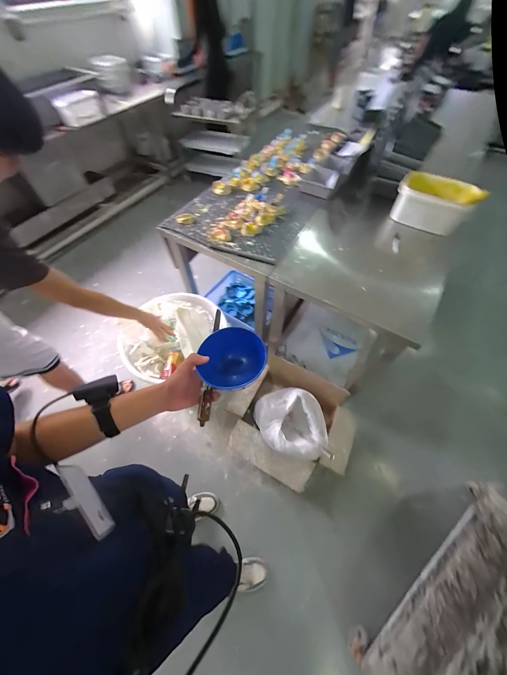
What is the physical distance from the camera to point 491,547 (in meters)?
1.12

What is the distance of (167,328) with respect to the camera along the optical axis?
1.19 m

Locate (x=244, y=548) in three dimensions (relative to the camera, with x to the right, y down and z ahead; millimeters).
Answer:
(-54, 1325, 1527)

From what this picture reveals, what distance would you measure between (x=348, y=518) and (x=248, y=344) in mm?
1640

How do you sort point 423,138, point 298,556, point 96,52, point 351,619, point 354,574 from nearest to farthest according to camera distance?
point 423,138, point 351,619, point 354,574, point 298,556, point 96,52

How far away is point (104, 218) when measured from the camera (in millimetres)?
2292

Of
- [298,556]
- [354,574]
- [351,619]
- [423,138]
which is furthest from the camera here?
[298,556]

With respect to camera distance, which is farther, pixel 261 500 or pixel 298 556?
pixel 261 500

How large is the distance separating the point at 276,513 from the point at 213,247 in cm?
172.6

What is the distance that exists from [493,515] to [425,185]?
5.140ft

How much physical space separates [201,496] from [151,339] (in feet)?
2.88

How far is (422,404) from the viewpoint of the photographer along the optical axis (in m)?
1.72

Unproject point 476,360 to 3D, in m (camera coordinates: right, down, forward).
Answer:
(1.535, 0.157, 1.678)

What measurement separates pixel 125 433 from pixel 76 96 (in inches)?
89.97

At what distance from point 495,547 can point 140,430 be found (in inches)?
73.55

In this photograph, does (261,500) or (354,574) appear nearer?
(354,574)

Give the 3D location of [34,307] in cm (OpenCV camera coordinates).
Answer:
(-156.8, -21.6, 173.9)

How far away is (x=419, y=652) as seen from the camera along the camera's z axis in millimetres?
945

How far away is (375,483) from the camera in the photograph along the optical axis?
1.58 meters

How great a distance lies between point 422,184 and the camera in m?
1.04

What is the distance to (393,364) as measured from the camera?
1.88 metres

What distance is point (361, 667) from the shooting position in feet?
2.99

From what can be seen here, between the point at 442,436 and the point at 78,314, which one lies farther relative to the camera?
the point at 78,314
